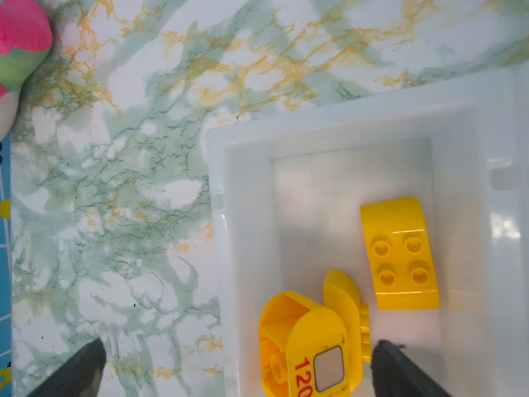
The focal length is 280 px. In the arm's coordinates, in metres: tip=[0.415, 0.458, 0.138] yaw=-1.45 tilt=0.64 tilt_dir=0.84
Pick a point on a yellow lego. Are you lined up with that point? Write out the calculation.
Yellow lego: pixel (393, 220)
Going straight down, the gripper lands at: (304, 273)
Gap right in the image ≈ 0.055 m
Gap up in the image ≈ 0.040 m
Image right, in the arm's axes = (cos(yaw), sin(yaw)) = (cos(-1.45), sin(-1.45)) = (0.121, -0.993)
Image up, in the arm's axes = (-sin(yaw), cos(yaw)) = (0.993, 0.121)
Move = gap right · image right + gap up · image up = 0.055 · (0.121, -0.993) + 0.040 · (0.993, 0.121) = (0.046, -0.050) m
Goal = tip + move = (0.415, 0.458) + (0.046, -0.050) = (0.461, 0.408) m
Distance to move = √(0.046² + (-0.050)²) = 0.068 m
Lined up (within 0.02 m)? 0.068 ≥ 0.02, so no
